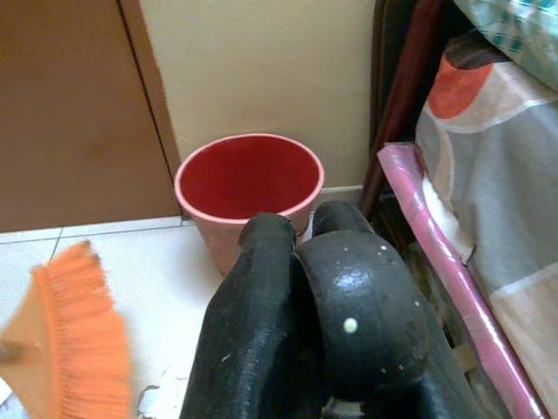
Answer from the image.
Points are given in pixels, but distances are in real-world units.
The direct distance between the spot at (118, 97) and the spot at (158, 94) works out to 8.0 centimetres.
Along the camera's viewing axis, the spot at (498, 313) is 45.2 centimetres out.
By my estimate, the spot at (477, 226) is 48.9 centimetres from the camera.
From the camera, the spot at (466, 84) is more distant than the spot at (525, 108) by 8.7 centimetres.
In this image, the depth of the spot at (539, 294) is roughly 40.3 centimetres.
